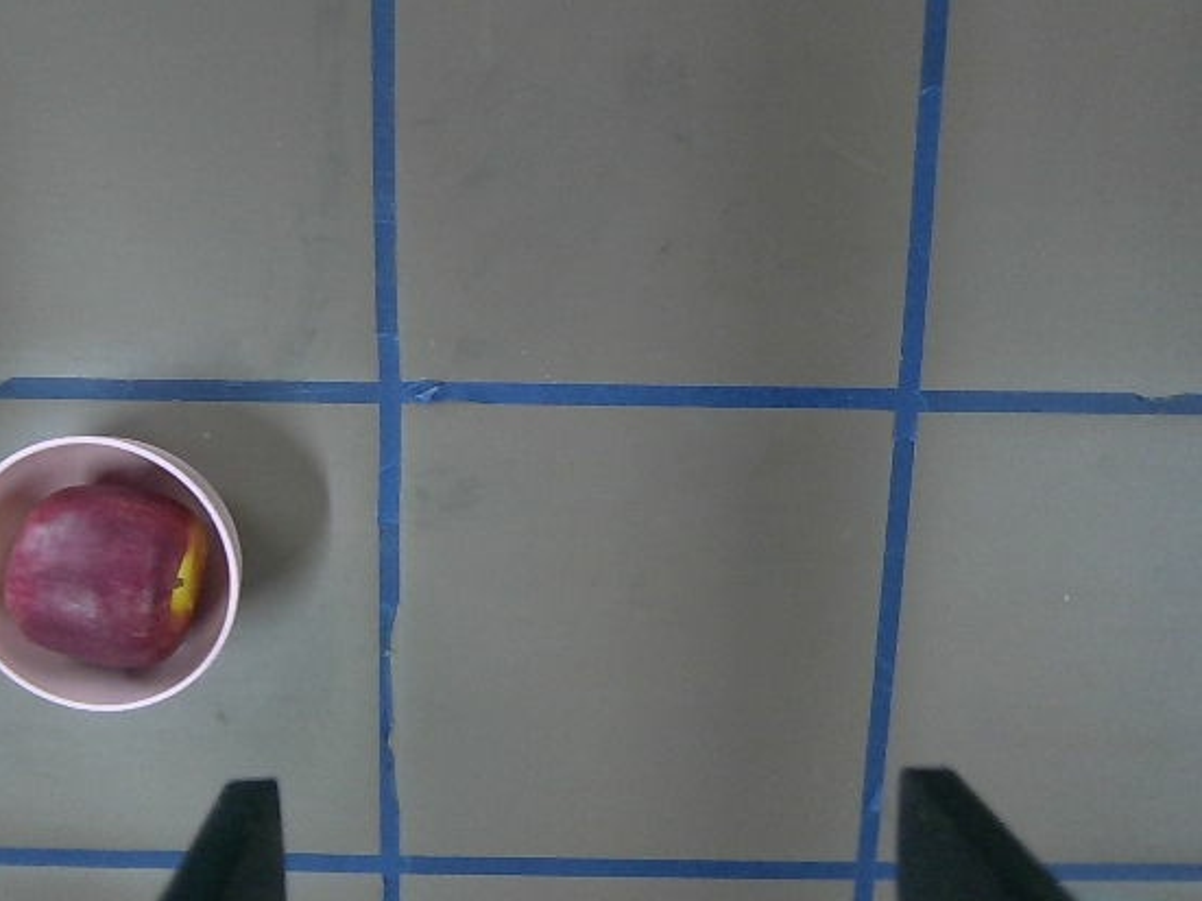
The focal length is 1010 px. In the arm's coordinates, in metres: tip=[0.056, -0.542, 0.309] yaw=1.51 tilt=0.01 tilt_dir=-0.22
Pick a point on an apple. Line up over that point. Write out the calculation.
Apple: at (103, 572)
Going straight down, the gripper lands at: (541, 480)
Error right in the picture ≈ -0.179 m
Error up in the picture ≈ -0.024 m
Picture right, in the arm's axes = (cos(yaw), sin(yaw)) = (cos(1.51), sin(1.51)) = (0.061, 0.998)
Picture up, in the arm's axes = (-sin(yaw), cos(yaw)) = (-0.998, 0.061)
Move = error right * picture right + error up * picture up = -0.179 * (0.061, 0.998) + (-0.024) * (-0.998, 0.061) = (0.013, -0.180) m
Target = tip + move = (0.056, -0.542) + (0.013, -0.180) = (0.069, -0.722) m
Distance to move = sqrt(0.013^2 + (-0.180)^2) = 0.180 m
Already lined up (within 0.02 m)? 0.180 >= 0.02, so no
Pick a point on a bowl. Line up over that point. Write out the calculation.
Bowl: at (55, 463)
Going straight down, the gripper lands at: (541, 480)
Error right in the picture ≈ -0.215 m
Error up in the picture ≈ 0.015 m
Picture right, in the arm's axes = (cos(yaw), sin(yaw)) = (cos(1.51), sin(1.51)) = (0.061, 0.998)
Picture up, in the arm's axes = (-sin(yaw), cos(yaw)) = (-0.998, 0.061)
Move = error right * picture right + error up * picture up = -0.215 * (0.061, 0.998) + 0.015 * (-0.998, 0.061) = (-0.028, -0.214) m
Target = tip + move = (0.056, -0.542) + (-0.028, -0.214) = (0.028, -0.756) m
Distance to move = sqrt((-0.028)^2 + (-0.214)^2) = 0.216 m
Already lined up (within 0.02 m)? 0.216 >= 0.02, so no
